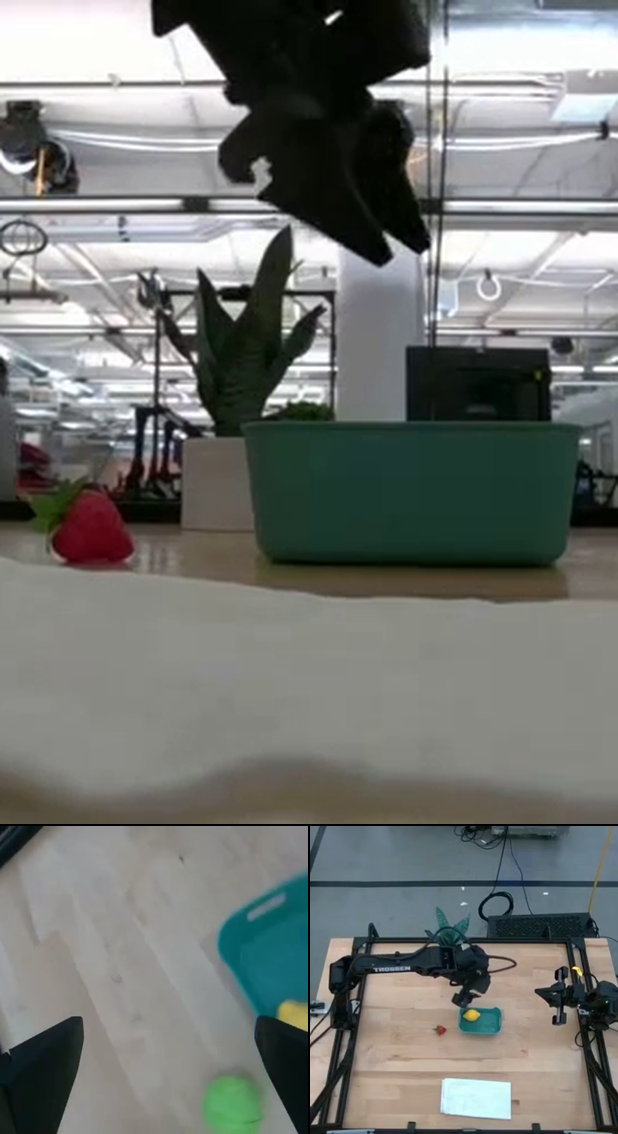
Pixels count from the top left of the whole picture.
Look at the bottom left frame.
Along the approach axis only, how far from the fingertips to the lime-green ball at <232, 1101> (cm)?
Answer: Roughly 7.6 centimeters
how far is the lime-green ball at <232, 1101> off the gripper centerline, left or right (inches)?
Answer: Right by 2.3 inches
